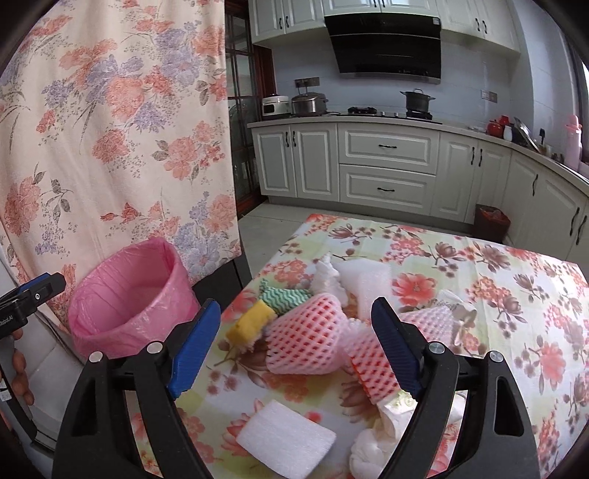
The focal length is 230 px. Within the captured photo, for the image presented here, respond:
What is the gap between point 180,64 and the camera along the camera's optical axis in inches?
15.23

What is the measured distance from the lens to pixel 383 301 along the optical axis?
0.106 metres

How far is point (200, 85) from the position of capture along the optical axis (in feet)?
1.543

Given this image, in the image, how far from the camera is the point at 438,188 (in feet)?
4.421

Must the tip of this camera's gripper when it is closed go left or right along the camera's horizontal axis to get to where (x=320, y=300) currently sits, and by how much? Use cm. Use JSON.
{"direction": "right", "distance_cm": 2.5}

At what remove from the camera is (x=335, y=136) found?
1507 millimetres

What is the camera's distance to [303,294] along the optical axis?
0.295 meters

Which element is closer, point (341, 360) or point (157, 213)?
point (341, 360)

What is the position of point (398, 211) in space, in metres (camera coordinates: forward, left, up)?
(1.608, -0.790, 0.245)

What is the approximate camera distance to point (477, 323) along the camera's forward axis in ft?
0.755

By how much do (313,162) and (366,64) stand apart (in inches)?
40.18

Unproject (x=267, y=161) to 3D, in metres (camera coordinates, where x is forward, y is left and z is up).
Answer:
(1.876, 0.246, 0.708)

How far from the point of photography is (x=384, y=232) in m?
0.445

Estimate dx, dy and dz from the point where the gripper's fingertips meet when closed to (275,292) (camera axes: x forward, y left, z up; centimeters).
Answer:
(16.7, 2.8, -2.7)

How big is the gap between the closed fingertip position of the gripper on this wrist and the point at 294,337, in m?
0.098

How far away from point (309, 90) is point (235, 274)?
1928mm

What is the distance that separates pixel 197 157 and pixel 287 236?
1131 mm

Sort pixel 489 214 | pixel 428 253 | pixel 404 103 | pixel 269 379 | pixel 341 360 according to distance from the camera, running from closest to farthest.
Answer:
pixel 341 360 < pixel 269 379 < pixel 428 253 < pixel 489 214 < pixel 404 103

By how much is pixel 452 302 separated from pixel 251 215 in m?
1.904

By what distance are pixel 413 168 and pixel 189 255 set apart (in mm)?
1477

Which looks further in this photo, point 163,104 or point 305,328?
point 163,104

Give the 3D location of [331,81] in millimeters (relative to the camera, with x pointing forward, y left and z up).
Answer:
(1701, -330, 1501)

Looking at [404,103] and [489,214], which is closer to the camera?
[489,214]

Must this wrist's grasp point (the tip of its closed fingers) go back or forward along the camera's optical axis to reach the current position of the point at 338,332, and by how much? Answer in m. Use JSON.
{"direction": "forward", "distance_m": 0.079}

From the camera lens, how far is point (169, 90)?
0.399 m

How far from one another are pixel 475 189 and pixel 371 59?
1305 millimetres

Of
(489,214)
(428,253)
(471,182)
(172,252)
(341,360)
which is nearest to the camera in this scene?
(341,360)
